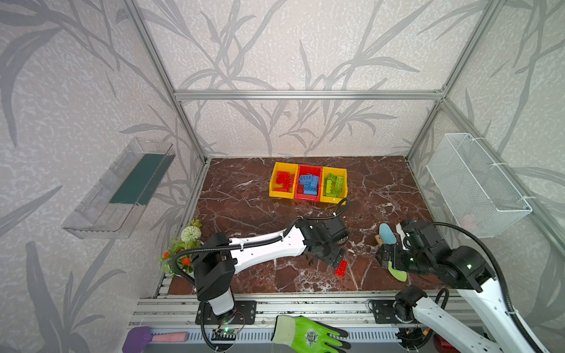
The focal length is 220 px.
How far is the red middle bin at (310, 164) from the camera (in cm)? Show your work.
Edges: (299, 163), (322, 166)
Physical size ≈ 11.8 cm
Size in the image = √((322 - 299)² + (166 - 163)²) = 23 px
Distance = focal length × physical size / size in the image = 220 × 11.8 / 23 = 112.9 cm
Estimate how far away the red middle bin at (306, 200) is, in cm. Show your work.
Edges: (294, 199), (319, 202)
Physical size ≈ 11.8 cm
Size in the image = √((319 - 294)² + (202 - 199)²) = 25 px
Distance = focal length × physical size / size in the image = 220 × 11.8 / 25 = 103.8 cm
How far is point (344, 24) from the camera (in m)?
0.781
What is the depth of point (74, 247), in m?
0.559
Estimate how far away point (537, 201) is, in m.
0.607
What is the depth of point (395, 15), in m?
0.757
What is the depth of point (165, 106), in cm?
93.5
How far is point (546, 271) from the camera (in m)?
0.593
